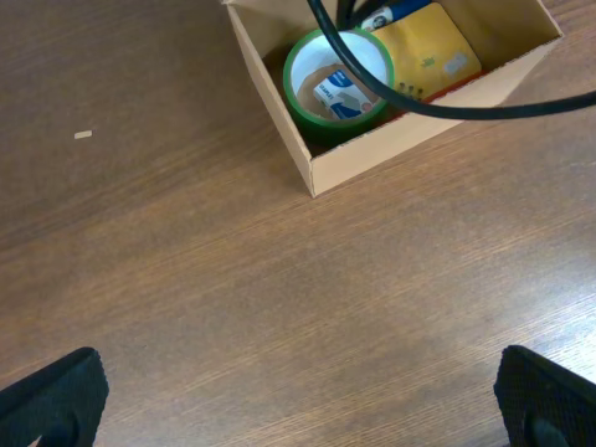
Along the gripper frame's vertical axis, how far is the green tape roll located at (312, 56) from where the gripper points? up by 4.9 cm
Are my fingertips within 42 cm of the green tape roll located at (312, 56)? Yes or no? yes
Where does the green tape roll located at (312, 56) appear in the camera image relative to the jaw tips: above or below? above
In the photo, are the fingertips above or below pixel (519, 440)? above
